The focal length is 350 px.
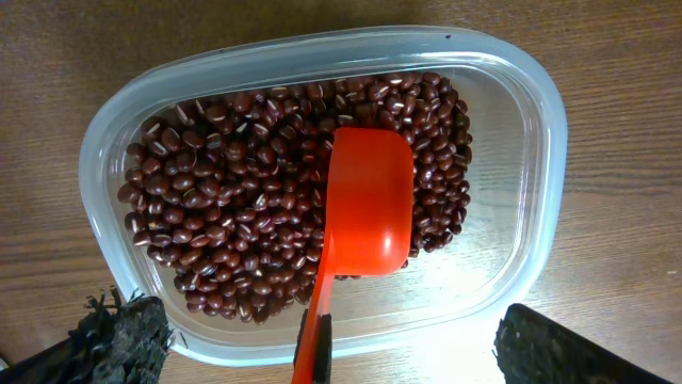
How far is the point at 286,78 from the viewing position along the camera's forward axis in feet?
0.35

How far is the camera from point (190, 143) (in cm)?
11.4

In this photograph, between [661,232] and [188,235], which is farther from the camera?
[661,232]

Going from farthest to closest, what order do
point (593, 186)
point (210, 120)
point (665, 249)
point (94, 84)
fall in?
1. point (665, 249)
2. point (593, 186)
3. point (94, 84)
4. point (210, 120)

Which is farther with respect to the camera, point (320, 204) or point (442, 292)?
point (442, 292)

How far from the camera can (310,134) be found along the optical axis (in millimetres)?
130

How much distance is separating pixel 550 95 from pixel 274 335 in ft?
0.45

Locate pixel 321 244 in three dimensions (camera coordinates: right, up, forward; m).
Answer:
(-0.007, -0.022, 0.143)

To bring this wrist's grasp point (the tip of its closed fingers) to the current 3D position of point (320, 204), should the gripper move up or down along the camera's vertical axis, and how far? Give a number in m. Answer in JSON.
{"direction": "up", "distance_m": 0.030}

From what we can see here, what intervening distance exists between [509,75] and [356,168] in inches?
2.21

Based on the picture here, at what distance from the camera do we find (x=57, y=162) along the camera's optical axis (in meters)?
0.18

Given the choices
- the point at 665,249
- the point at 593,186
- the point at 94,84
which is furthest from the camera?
the point at 665,249

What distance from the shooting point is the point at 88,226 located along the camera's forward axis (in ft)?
0.63

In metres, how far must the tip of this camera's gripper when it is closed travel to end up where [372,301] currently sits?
0.14

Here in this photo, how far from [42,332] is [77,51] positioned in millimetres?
178

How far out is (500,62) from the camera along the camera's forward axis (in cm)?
10.3

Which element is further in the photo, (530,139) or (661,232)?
(661,232)

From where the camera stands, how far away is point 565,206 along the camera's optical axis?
0.21m

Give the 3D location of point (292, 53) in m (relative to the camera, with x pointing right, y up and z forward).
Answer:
(-0.013, 0.040, 0.101)

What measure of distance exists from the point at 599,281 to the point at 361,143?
0.720 feet

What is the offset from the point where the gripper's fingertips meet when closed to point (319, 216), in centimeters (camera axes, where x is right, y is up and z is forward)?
(-0.7, 2.5, 4.1)

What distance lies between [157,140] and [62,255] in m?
0.14

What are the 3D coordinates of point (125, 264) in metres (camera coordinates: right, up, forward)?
(-0.073, -0.025, 0.118)

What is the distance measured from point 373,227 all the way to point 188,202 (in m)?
0.07

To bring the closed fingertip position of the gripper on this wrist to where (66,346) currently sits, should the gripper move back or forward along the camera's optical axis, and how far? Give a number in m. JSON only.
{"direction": "back", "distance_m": 0.030}

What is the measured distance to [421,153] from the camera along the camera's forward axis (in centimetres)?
14.7

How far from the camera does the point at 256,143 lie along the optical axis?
0.12 metres
